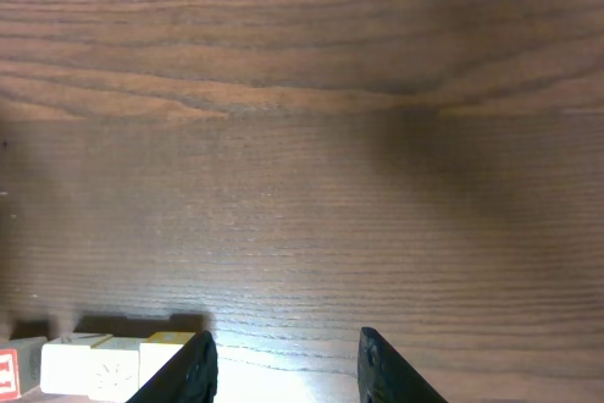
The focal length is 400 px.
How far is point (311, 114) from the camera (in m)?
0.26
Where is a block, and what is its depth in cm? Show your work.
Position in the image: (5, 366)
Edge pixels: (6, 343), (13, 399)
Size in the image = √((13 - 6)² + (399 - 343)²) = 56 px
Actual size ≈ 3.4 cm
Distance from the camera = focal length × actual size / size in the image = 400 × 3.4 / 56 = 24.3 cm
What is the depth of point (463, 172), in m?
0.25
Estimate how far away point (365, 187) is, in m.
0.26
